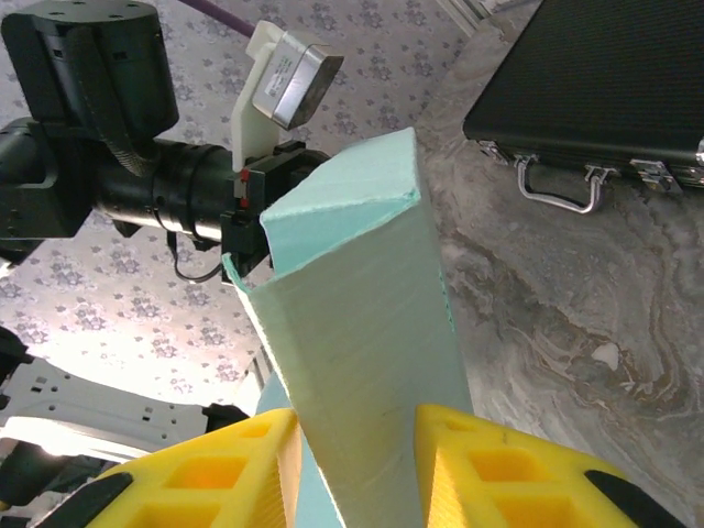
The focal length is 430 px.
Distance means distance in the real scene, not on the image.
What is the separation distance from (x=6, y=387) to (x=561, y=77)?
603 mm

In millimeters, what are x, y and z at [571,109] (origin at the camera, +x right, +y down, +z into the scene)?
(197, -140, 384)

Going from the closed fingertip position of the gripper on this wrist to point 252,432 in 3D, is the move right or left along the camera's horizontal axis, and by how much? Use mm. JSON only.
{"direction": "left", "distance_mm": 20}

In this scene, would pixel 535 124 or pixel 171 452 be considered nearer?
pixel 171 452

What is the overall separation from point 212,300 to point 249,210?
2.004 feet

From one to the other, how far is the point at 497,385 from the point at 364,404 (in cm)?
33.5

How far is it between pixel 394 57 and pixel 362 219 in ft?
2.54

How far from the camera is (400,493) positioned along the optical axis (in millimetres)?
102

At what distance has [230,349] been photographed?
827mm

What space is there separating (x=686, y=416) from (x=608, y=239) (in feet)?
0.51

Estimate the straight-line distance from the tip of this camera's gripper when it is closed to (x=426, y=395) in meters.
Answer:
0.02

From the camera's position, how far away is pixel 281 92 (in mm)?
204

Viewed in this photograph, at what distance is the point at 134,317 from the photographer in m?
0.74

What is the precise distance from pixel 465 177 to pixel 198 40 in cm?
45.9

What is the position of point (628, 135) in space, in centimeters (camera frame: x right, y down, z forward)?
(20.9, -9.8, 32.4)

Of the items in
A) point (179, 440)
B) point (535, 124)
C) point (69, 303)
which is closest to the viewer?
point (535, 124)

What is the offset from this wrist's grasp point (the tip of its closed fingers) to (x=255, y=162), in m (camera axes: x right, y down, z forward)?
(-0.053, -0.089, 0.133)

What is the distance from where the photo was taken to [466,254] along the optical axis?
0.50 m

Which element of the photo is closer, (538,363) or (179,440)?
(538,363)

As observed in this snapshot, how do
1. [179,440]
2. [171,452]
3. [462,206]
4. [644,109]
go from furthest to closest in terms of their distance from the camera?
1. [462,206]
2. [179,440]
3. [644,109]
4. [171,452]

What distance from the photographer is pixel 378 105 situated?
2.586 feet

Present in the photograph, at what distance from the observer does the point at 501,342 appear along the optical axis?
1.336 feet

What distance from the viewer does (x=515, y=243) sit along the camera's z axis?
1.481 feet

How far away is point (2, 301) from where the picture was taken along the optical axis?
2.145 feet

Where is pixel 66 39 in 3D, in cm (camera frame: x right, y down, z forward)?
(-13.2, -10.4, 19.6)

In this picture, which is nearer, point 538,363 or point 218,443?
point 218,443

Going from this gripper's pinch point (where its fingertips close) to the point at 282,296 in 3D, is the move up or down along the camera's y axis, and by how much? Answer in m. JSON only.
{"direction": "up", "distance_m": 0.030}
